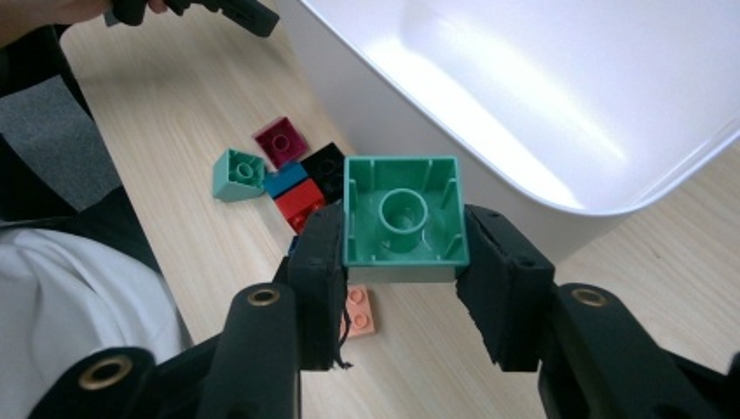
Query: What's the 3D distance pixel (x=238, y=226) to pixel (x=159, y=60)?
Result: 0.220 m.
Query: For this image, determine the depth of pixel (x=238, y=226).
Result: 0.303 m.
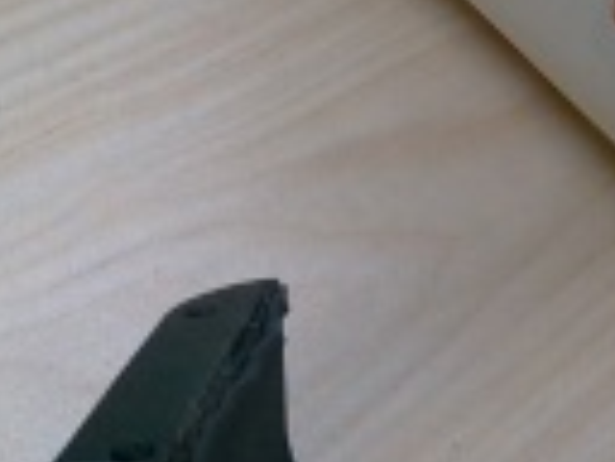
Query: What's the 3D distance pixel (x=170, y=175) to pixel (x=290, y=247)?
Result: 0.023 m.
Query: For this image, determine the depth of pixel (x=290, y=247).
Result: 0.161 m.
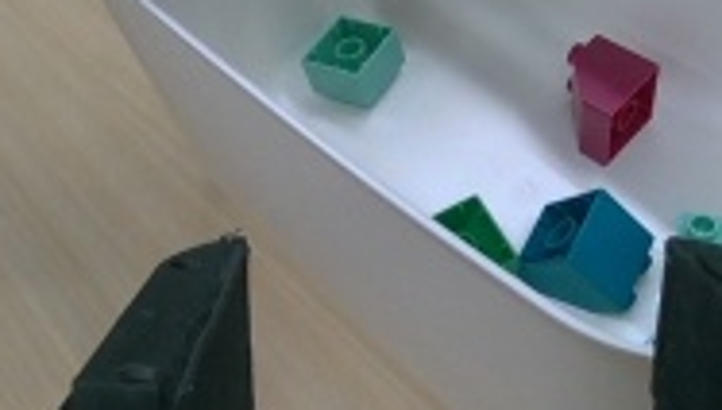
Query: What's the 3D distance pixel (x=619, y=106) to pixel (x=581, y=5)?
Result: 0.073 m.
Query: For this image, determine the depth of pixel (x=581, y=5).
Result: 0.363 m.
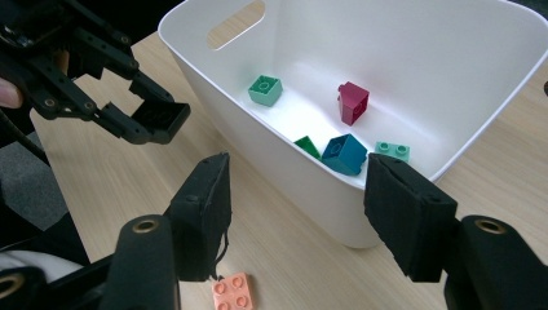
Query: What's the 3D distance pixel (x=388, y=57) to pixel (x=23, y=25)?
Result: 0.308 m.
Query: For this image, determine the depth of pixel (x=347, y=36).
Result: 0.320 m.
